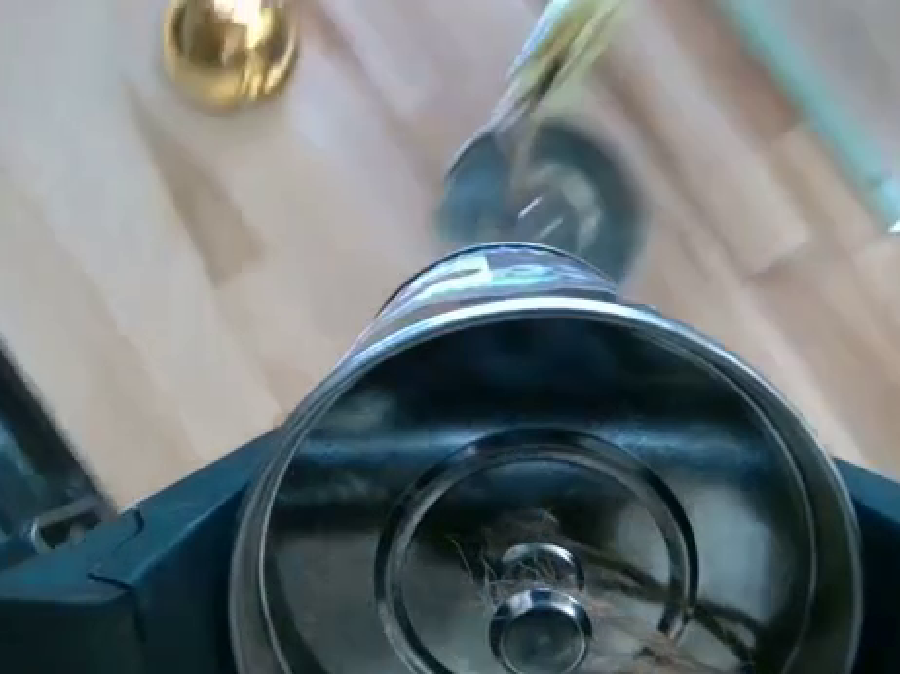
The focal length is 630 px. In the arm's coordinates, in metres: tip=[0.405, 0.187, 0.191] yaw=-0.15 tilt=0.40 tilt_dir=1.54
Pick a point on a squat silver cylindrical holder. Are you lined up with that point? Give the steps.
Squat silver cylindrical holder: pixel (548, 487)
Going straight down, the gripper lands at: (534, 449)
Gap right in the picture ~ 0.000 m
Gap up in the picture ~ 0.000 m
Picture right, in the arm's axes = (cos(yaw), sin(yaw)) = (cos(-0.15), sin(-0.15)) = (0.989, -0.149)
Picture up, in the arm's axes = (-sin(yaw), cos(yaw)) = (0.149, 0.989)
Move = gap right * picture right + gap up * picture up = 0.000 * (0.989, -0.149) + 0.000 * (0.149, 0.989) = (0.000, 0.000) m
Target = tip + move = (0.405, 0.187) + (0.000, 0.000) = (0.405, 0.187) m
Distance to move = sqrt(0.000**2 + 0.000**2) = 0.000 m
Lined up (within 0.02 m)? 0.000 < 0.02, so yes
